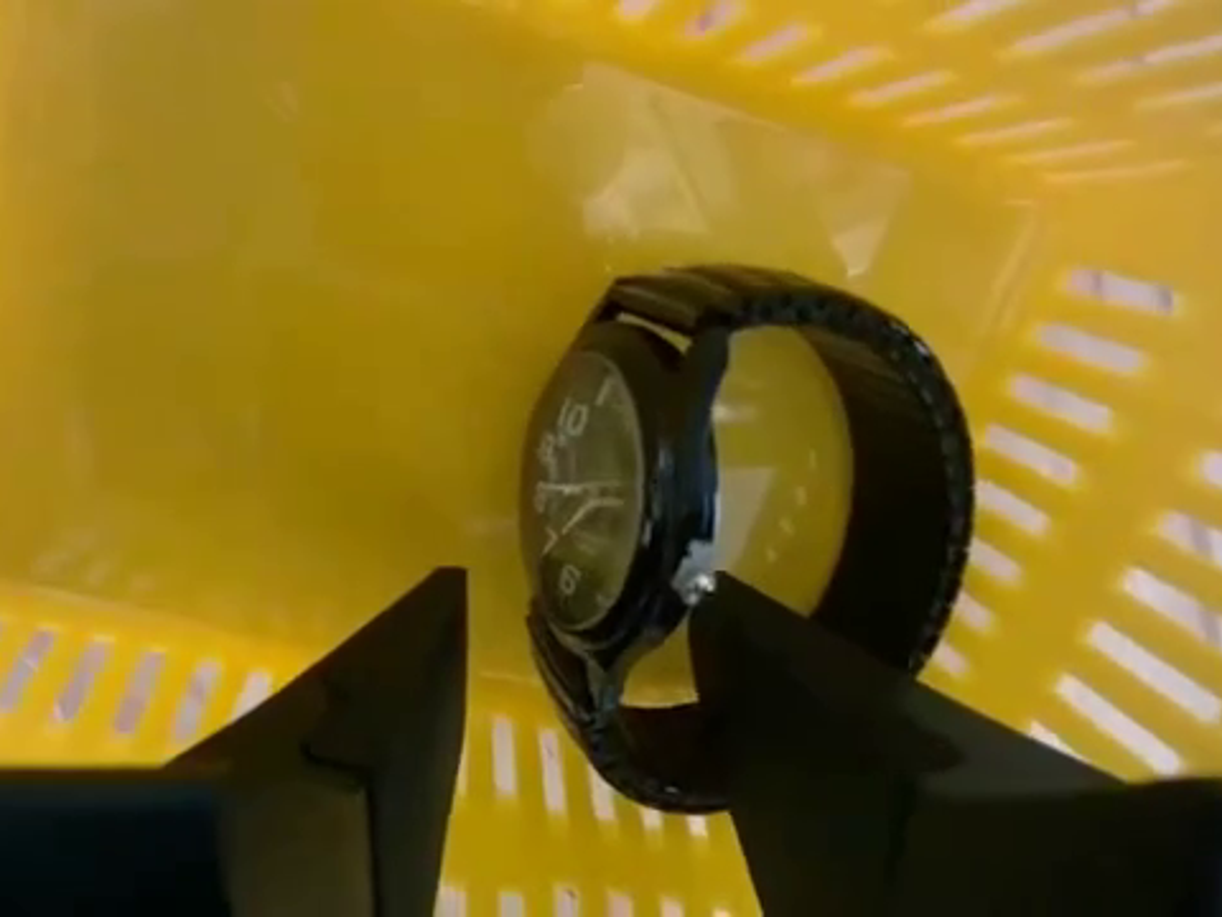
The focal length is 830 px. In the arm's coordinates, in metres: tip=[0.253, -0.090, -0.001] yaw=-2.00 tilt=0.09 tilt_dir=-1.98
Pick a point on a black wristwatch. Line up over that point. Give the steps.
Black wristwatch: at (635, 520)
Spot straight below the gripper: (584, 604)
Offset right in the picture ≈ 0.000 m
Offset up in the picture ≈ 0.021 m
Picture right, in the arm's axes = (cos(yaw), sin(yaw)) = (cos(-2.00), sin(-2.00)) = (-0.416, -0.909)
Picture up, in the arm's axes = (-sin(yaw), cos(yaw)) = (0.909, -0.416)
Move = offset right * picture right + offset up * picture up = 0.000 * (-0.416, -0.909) + 0.021 * (0.909, -0.416) = (0.019, -0.009) m
New position = tip + move = (0.253, -0.090) + (0.019, -0.009) = (0.272, -0.099) m
Distance to move = sqrt(0.019^2 + (-0.009)^2) = 0.021 m
Lined up before the move (within 0.02 m)? 0.021 >= 0.02, so no
